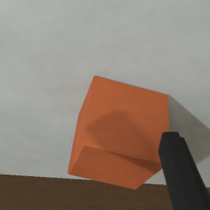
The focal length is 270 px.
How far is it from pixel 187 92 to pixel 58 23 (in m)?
0.098

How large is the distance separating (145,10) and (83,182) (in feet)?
7.821

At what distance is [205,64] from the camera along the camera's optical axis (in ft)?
0.550

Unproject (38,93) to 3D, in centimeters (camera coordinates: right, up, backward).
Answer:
(-5.2, 0.9, -20.8)

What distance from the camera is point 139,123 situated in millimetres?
172

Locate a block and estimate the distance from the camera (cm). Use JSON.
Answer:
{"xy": [119, 134], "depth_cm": 16.3}

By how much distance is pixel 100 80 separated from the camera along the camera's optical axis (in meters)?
0.182

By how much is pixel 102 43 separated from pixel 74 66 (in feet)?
0.093

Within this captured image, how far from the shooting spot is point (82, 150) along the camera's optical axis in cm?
16.0

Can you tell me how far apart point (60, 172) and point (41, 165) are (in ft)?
0.090

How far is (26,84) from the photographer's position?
0.658 ft

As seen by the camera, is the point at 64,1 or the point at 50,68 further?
the point at 50,68

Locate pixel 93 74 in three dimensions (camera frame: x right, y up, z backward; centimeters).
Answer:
(-0.8, 2.1, -18.4)

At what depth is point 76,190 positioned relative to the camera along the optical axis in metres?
2.609

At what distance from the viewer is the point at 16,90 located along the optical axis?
20.8 cm

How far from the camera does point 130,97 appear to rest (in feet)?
0.594
